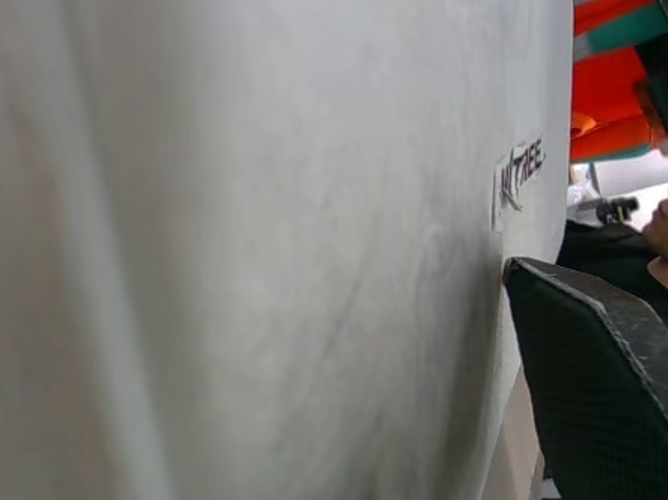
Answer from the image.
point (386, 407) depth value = 7 cm.
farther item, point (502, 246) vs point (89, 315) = Point (502, 246).
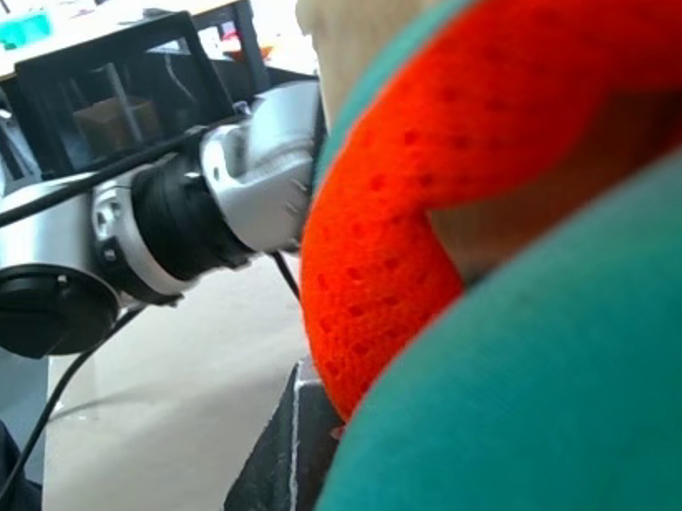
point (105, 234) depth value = 29 cm.
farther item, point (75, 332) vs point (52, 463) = Point (52, 463).
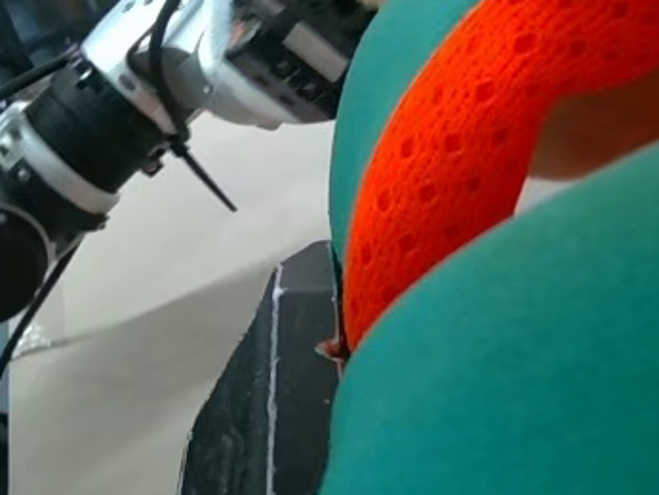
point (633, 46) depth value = 6 cm.
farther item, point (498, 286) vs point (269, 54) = Point (269, 54).
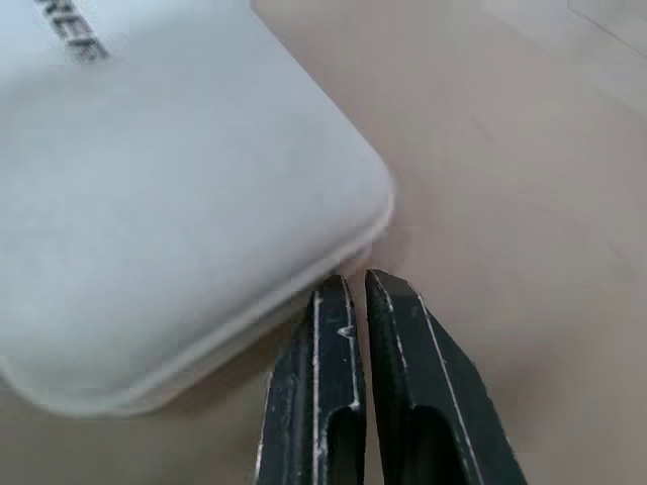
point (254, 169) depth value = 9 cm.
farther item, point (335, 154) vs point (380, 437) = Point (335, 154).
